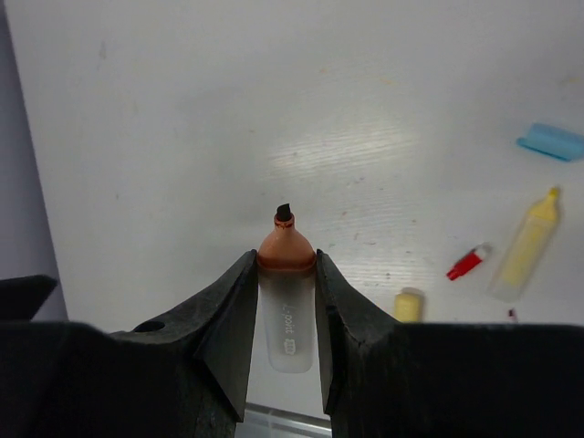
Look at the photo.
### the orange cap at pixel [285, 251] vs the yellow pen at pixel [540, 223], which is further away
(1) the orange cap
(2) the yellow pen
2

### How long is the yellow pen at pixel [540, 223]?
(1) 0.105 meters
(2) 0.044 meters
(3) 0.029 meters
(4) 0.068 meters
1

